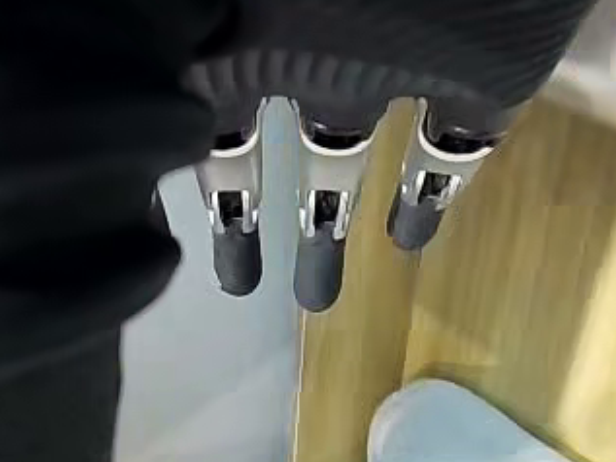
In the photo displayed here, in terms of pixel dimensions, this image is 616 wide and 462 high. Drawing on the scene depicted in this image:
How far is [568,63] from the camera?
0.716 feet

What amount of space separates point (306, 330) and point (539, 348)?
15.3cm

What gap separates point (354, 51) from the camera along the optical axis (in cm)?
7.3

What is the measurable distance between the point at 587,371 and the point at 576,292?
0.117 ft

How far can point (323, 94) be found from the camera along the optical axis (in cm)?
8.1

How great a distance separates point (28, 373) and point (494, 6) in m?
0.063

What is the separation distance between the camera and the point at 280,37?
6.6 cm

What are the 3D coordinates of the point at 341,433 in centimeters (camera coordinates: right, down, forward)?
(2.4, 15.0, 41.8)

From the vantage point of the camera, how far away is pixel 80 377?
0.178 feet

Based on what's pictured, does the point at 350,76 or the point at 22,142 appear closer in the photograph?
the point at 22,142

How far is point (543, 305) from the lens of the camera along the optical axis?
28.6 cm

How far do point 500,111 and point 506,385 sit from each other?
23.6cm

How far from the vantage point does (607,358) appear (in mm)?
248

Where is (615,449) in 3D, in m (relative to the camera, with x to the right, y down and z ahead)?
(0.129, 0.092, 0.243)

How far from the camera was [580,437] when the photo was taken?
26.2 cm

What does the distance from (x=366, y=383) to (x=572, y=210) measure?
200 millimetres

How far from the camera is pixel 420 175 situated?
0.153 metres

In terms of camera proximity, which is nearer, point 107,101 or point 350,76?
point 107,101

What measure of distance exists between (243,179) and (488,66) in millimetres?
78

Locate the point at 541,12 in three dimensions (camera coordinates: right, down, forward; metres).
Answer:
(0.027, -0.025, 0.076)
